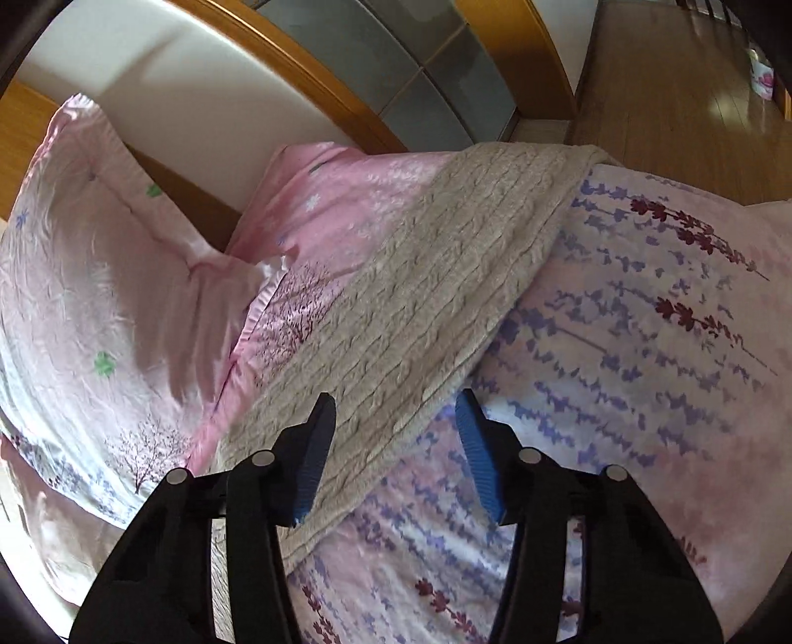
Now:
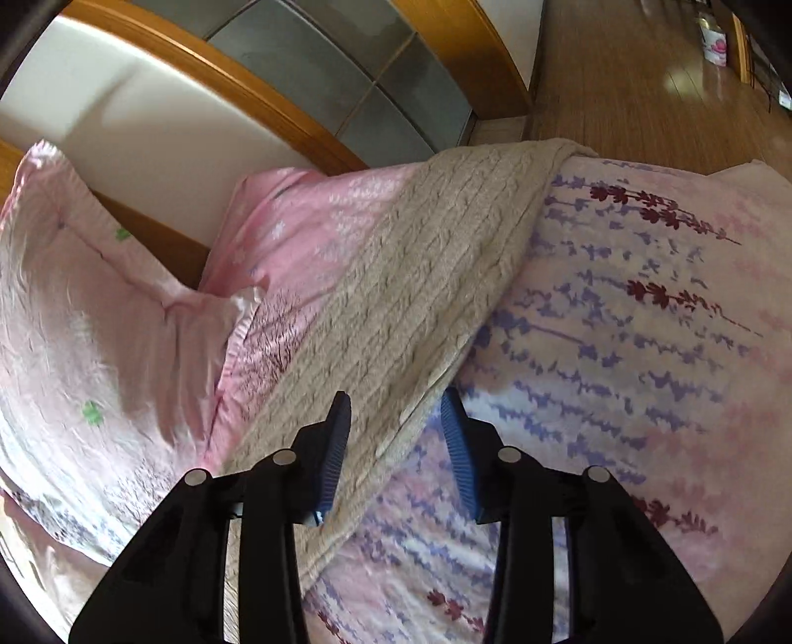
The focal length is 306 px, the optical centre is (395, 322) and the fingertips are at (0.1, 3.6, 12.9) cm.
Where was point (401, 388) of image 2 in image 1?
[424, 365]
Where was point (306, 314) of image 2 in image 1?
[333, 288]
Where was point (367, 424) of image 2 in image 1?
[384, 399]
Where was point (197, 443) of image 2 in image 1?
[206, 404]
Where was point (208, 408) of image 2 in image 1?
[221, 371]
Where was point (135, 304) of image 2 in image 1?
[160, 261]
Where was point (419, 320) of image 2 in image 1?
[447, 299]
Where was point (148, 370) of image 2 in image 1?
[165, 327]
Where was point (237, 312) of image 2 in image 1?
[262, 279]
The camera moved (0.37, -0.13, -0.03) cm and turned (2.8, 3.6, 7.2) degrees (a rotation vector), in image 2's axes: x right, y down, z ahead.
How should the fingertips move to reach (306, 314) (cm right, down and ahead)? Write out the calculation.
In image 1: (333, 288)
Lens distortion: small
Corrected for the turn = (333, 288) rotated by (-2.8, -3.6, -7.2) degrees = (310, 312)
Parallax in x = 310 - 306 = 4 px, too small to triangulate
Depth ≈ 19.9 cm
Right of the camera ≈ -6.0 cm
Down from the camera ≈ -0.6 cm
Offset = (right, down, depth) - fingertips = (-6.0, -0.6, 19.9) - (0.1, 3.6, 12.9) = (-6.1, -4.2, 7.0) cm
Would the fingertips close on that exact spot? no
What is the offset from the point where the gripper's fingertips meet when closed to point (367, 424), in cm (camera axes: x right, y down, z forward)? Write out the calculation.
In image 1: (384, 399)
Lens distortion: small
Corrected for the turn = (384, 399) rotated by (-2.8, -3.6, -7.2) degrees = (375, 417)
Parallax in x = 375 - 367 = 8 px, too small to triangulate
Depth ≈ 13.6 cm
Right of the camera ≈ -1.3 cm
Down from the camera ≈ 4.7 cm
Offset = (right, down, depth) - fingertips = (-1.3, 4.7, 13.6) - (0.1, 3.6, 12.9) = (-1.4, 1.1, 0.7) cm
Would the fingertips close on that exact spot? maybe
